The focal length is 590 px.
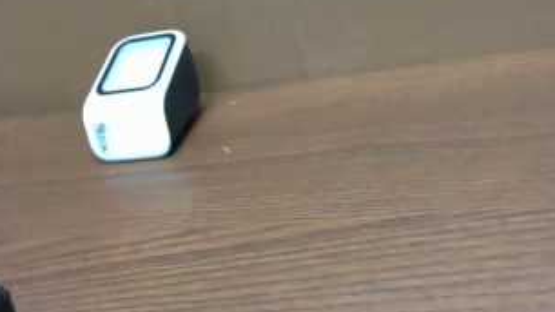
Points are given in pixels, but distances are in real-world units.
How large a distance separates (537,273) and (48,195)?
0.44 metres

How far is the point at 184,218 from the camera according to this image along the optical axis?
1.568ft

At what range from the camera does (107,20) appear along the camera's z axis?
690 millimetres

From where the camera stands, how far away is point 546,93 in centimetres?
49.8

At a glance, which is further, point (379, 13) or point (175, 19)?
point (175, 19)

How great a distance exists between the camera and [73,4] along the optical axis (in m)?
0.69

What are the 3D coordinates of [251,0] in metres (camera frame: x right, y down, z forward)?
(-0.028, -0.170, 0.633)

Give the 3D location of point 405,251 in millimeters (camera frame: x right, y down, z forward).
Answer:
(82, 60, 379)

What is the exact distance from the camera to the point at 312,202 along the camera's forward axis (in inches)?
17.81

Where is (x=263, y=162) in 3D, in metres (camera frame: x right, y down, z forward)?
(-0.011, 0.005, 0.523)

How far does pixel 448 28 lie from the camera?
59.7 centimetres

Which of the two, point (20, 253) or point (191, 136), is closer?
point (20, 253)

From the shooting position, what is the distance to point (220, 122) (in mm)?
618

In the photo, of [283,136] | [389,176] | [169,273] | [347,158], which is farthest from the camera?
[283,136]

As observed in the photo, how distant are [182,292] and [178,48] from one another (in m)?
0.28

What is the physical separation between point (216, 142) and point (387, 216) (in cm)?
21.9

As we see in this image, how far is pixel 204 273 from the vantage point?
1.358 ft

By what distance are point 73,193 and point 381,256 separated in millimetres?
316

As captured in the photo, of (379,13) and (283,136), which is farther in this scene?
(379,13)

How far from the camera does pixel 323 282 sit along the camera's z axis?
376 millimetres

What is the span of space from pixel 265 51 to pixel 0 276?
1.139ft

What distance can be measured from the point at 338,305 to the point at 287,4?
1.212ft

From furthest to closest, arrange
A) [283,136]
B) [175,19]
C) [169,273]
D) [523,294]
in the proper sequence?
1. [175,19]
2. [283,136]
3. [169,273]
4. [523,294]
